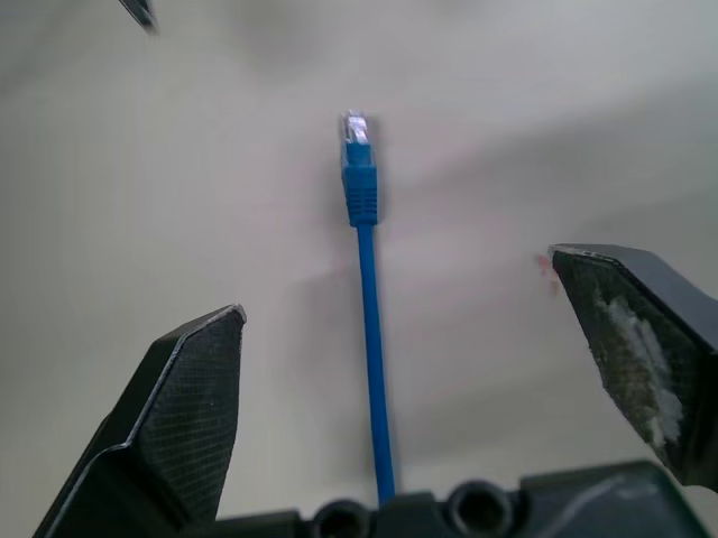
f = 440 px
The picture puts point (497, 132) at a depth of 0.145 meters.
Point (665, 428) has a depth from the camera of 0.065 meters.
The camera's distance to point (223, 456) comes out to 0.084 meters.
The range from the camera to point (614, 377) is 0.079 meters.
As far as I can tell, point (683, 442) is 0.064 meters from the camera.
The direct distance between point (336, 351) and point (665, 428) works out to 0.090 meters.
